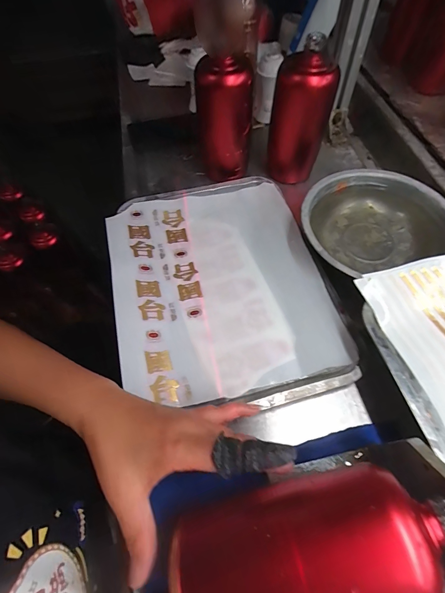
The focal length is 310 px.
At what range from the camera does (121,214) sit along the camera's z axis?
1.495 feet

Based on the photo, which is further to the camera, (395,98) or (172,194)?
(395,98)

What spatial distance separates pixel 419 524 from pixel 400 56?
0.834 m

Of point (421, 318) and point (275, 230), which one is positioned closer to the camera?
point (421, 318)

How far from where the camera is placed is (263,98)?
59.1cm

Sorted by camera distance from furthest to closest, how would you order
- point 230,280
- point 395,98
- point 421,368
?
point 395,98
point 230,280
point 421,368

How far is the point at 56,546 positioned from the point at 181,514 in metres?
0.111

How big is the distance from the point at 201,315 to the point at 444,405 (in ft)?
0.897

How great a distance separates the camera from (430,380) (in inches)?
12.10

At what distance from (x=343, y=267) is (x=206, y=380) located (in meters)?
0.212

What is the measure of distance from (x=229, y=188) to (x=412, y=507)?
44.1 centimetres

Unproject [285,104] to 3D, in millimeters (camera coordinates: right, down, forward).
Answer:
(90, -275, 439)

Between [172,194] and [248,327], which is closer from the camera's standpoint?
[248,327]

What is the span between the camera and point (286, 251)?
430mm

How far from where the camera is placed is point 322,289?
396 millimetres

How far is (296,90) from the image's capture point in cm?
41.2

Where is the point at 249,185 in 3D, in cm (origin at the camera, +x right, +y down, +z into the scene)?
(4.4, -18.0, 49.5)

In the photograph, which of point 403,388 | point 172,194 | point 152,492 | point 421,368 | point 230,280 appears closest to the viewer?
point 152,492

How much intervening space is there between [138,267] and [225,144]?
0.798ft

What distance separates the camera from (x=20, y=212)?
822mm

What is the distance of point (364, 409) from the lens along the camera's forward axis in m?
0.339

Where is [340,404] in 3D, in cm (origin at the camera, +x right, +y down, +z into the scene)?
(13.3, 12.2, 34.4)

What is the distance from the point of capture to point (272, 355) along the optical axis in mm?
363
